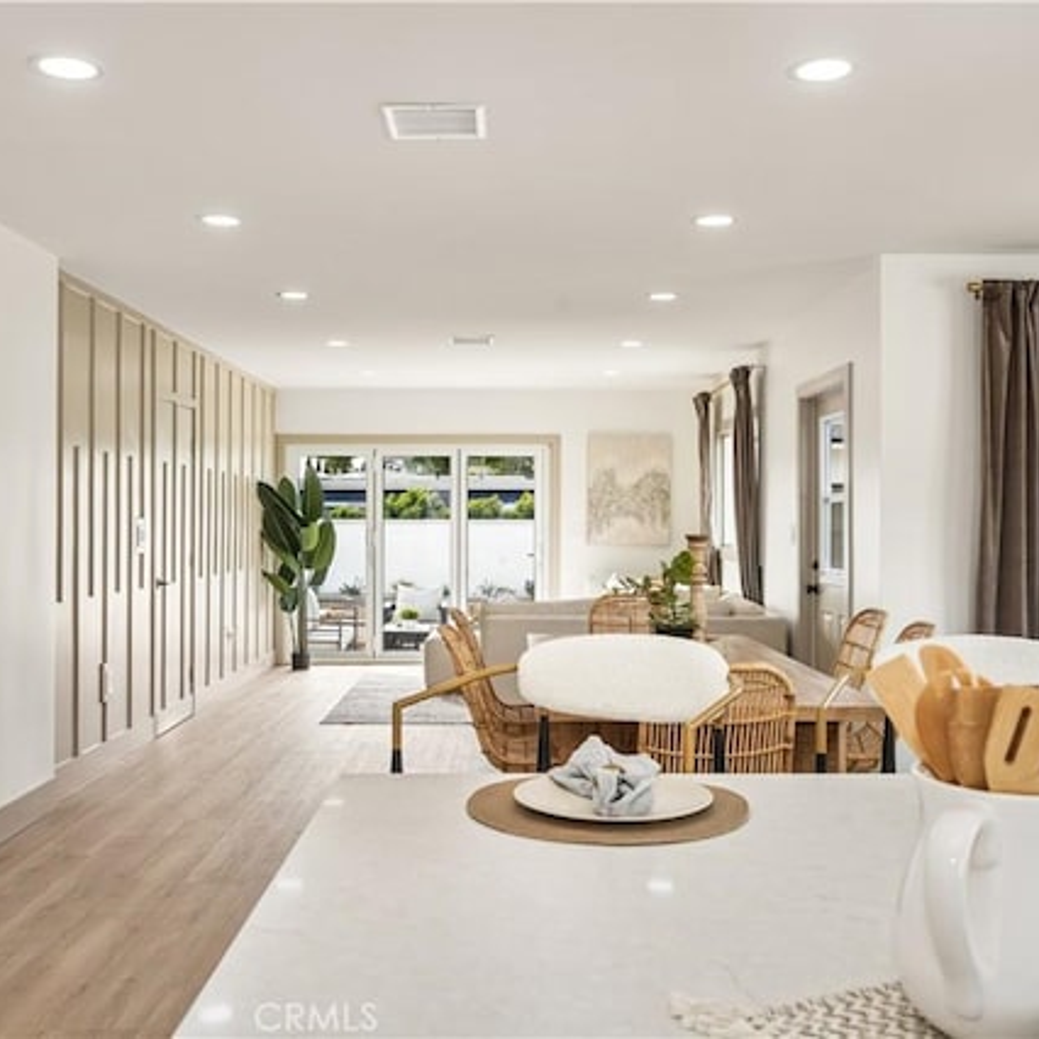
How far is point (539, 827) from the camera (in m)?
1.415
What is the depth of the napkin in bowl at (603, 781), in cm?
146.8
